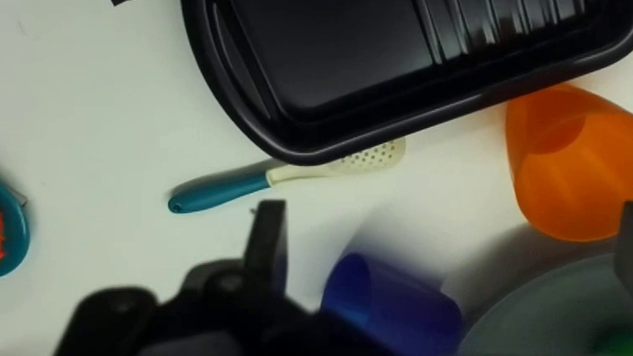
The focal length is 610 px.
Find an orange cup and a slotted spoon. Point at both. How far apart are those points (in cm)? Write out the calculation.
Orange cup: at (586, 150), depth ≈ 37.6 cm
Slotted spoon: at (382, 156), depth ≈ 39.0 cm
Gap in the image plane ≈ 12.4 cm
Depth gap = 39.0 − 37.6 = 1.4 cm
Straight-line distance = √(gap in the image plane² + depth gap²) = √(12.4² + 1.4²) = 12.5 cm
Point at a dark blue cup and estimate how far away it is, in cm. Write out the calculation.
Pixel: (379, 297)
Opposite edges: (332, 270), (457, 346)
Span in the image = √((457 − 332)² + (346 − 270)²) = 146 px
Real span ≈ 9.8 cm
Distance = focal length × real span ÷ span in the image = 610 × 9.8 ÷ 146 = 40.9 cm
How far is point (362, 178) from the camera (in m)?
0.411
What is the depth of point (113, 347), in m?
0.097
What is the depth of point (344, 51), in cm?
36.8
